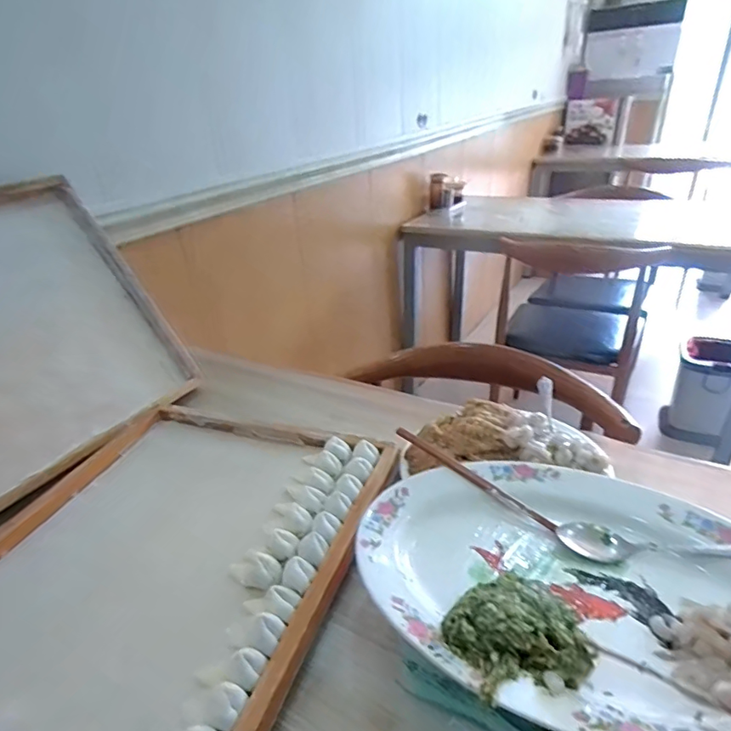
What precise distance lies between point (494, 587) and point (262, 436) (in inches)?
17.45

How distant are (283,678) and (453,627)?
0.162 metres

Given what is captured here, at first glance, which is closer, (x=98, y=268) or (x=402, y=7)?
(x=98, y=268)

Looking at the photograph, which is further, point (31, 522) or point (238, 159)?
point (238, 159)

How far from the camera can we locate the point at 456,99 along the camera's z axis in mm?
2308

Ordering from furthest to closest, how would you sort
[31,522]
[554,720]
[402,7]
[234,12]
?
1. [402,7]
2. [234,12]
3. [31,522]
4. [554,720]

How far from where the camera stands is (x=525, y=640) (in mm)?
328

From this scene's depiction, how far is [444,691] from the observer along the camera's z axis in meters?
0.378

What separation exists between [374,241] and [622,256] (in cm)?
80.1

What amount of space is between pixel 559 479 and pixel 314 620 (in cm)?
26.8

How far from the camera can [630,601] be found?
38.6 centimetres

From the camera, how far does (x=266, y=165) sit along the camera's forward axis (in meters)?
1.427

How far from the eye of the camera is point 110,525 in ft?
2.053

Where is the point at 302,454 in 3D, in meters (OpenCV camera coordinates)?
(-0.088, 0.125, 0.686)

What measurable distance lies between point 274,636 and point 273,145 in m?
1.314

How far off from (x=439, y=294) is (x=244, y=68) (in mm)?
1389

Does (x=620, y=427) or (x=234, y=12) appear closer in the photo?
(x=620, y=427)

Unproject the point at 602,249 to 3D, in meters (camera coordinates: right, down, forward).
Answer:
(0.721, -0.346, 1.600)

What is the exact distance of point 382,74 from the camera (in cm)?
173.3

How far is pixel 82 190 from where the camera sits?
930mm

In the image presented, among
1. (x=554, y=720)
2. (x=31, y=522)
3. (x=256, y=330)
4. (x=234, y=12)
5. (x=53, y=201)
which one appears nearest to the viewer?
(x=554, y=720)

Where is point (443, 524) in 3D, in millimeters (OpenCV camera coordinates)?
(73, 151, 467)

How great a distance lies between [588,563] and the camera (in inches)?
16.61
